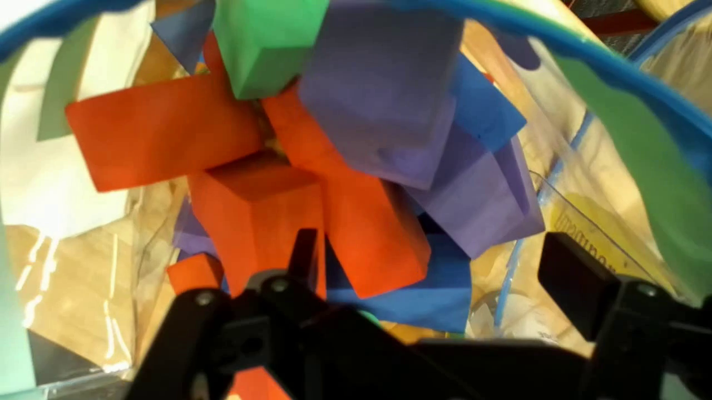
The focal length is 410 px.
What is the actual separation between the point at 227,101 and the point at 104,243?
335mm

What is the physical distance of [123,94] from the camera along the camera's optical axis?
156 millimetres

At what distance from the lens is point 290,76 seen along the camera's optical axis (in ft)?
0.52

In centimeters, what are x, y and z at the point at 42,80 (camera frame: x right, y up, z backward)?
(-23.6, 9.1, -30.7)

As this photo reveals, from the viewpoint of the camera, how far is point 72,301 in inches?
17.82

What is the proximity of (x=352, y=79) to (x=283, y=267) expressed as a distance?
91mm

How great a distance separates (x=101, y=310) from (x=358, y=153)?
1.461ft

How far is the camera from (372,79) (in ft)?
0.37

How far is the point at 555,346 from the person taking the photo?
9.5 centimetres

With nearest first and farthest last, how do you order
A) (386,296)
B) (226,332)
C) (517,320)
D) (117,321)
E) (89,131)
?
(226,332)
(89,131)
(386,296)
(517,320)
(117,321)

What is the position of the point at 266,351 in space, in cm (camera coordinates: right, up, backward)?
(-2.5, -4.2, -11.4)

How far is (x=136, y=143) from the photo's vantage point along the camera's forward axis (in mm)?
161

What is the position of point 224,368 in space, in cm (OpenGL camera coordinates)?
(-3.6, -4.5, -10.9)

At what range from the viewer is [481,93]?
0.20 metres

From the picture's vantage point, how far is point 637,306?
0.11 meters

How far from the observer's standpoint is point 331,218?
0.18 metres

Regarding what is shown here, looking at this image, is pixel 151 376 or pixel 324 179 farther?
pixel 324 179

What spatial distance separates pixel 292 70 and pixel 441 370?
0.12m

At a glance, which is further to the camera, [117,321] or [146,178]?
[117,321]

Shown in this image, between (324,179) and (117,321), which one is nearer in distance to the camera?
(324,179)

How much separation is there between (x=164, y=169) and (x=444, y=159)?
0.12 meters

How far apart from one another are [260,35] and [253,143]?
5.4 centimetres

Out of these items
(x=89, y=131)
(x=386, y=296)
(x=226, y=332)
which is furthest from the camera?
(x=386, y=296)
